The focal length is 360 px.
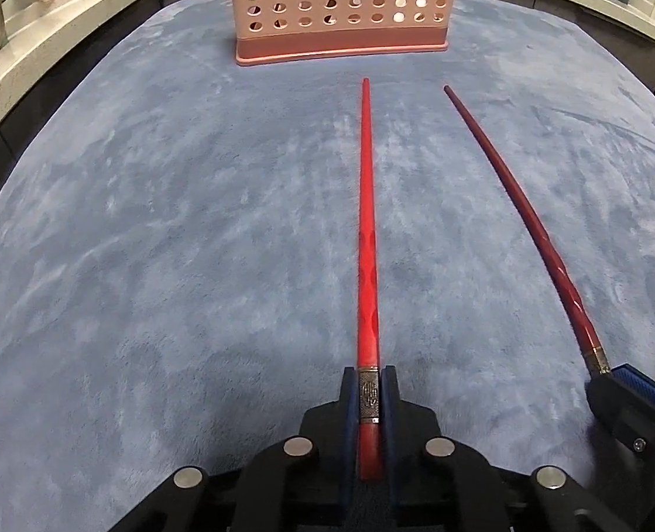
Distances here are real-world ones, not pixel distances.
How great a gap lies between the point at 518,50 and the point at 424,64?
0.138 metres

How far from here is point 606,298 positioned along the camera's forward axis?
0.450ft

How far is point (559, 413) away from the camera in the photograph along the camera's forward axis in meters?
0.112

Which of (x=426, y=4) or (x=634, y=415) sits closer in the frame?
(x=634, y=415)

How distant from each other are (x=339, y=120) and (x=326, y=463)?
0.619ft

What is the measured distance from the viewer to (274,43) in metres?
0.245

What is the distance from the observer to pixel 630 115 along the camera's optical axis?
237mm

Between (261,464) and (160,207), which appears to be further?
(160,207)

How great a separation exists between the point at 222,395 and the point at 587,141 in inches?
11.06

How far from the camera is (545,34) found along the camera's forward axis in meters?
0.335

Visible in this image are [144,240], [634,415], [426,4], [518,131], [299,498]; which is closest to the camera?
[299,498]

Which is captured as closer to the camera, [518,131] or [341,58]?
[518,131]

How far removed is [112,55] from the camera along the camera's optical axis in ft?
1.044

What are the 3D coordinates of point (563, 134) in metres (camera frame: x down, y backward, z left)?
(-0.099, -0.207, -0.167)

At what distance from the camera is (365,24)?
240 millimetres

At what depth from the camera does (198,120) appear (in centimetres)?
21.7

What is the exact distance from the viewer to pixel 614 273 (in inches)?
5.69

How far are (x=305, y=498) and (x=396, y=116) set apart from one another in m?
0.209

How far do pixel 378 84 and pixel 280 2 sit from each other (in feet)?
0.334

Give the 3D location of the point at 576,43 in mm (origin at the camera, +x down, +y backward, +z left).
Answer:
(-321, -338, -332)

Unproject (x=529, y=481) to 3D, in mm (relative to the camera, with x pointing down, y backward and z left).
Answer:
(48, -59, -43)

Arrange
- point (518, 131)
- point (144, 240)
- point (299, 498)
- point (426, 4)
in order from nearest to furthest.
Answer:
point (299, 498), point (144, 240), point (518, 131), point (426, 4)

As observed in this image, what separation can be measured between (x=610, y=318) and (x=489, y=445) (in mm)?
90
